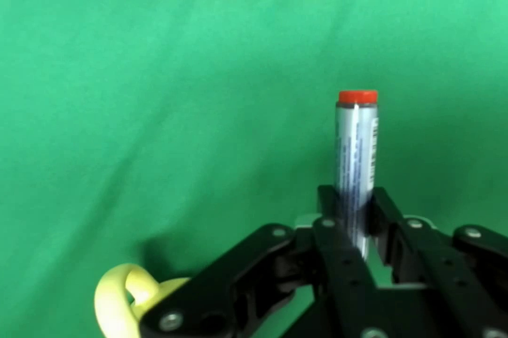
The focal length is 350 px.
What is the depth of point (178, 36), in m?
0.213
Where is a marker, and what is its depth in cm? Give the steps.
Location: (357, 145)
Edges: (337, 175), (374, 175)
Size in the image = 374 - 337 = 37 px
Physical size ≈ 1.7 cm
Distance from the camera = focal length · physical size / size in the image = 350 · 1.7 / 37 = 16.1 cm
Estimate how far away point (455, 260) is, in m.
0.099
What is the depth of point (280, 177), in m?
0.248
